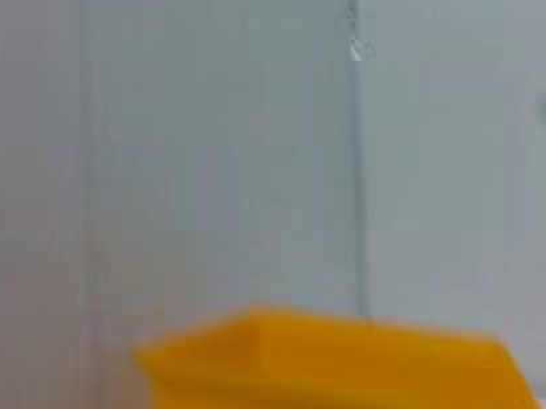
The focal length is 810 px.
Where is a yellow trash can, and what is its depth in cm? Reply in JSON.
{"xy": [273, 375], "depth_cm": 43.5}
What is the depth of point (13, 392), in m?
0.470
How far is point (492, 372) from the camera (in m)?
0.495
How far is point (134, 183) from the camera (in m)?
0.562
